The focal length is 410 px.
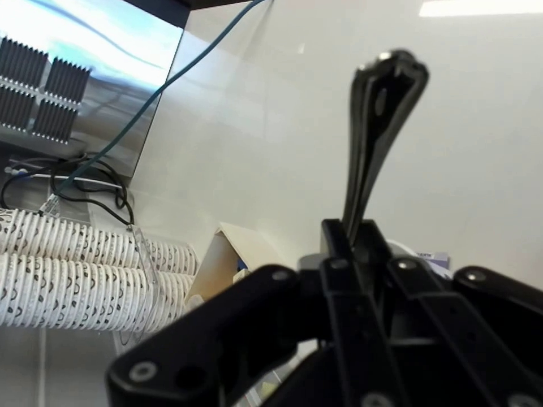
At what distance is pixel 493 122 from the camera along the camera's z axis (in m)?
0.328

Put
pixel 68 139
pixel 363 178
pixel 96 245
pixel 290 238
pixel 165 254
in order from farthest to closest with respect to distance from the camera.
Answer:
pixel 68 139 > pixel 165 254 > pixel 96 245 > pixel 290 238 > pixel 363 178

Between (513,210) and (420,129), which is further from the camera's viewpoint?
(420,129)

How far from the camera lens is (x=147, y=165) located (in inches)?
46.30

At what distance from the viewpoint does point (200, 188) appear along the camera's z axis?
2.681 feet

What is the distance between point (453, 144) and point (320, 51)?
0.933 ft

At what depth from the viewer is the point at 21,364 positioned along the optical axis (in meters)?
0.531

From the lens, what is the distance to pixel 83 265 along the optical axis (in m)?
0.552

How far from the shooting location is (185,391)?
0.284ft

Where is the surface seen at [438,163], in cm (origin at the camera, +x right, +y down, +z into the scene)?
(14.5, -3.5, 36.2)

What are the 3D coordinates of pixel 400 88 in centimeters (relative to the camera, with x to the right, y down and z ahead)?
(4.0, -3.6, 12.8)

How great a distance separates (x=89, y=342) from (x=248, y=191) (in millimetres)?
324

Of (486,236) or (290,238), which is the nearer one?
(486,236)

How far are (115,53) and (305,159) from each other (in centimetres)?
88.8

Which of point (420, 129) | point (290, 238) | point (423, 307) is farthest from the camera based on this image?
point (290, 238)

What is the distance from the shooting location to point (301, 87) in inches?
23.27

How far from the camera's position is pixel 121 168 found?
1265 mm

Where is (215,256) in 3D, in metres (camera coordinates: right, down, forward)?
(-0.075, 0.071, 0.551)

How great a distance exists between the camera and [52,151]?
118.9cm

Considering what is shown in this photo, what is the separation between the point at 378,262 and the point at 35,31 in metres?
1.267

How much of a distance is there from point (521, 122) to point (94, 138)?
1.160 m

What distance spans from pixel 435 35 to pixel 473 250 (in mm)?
217

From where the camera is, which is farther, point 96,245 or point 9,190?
point 9,190
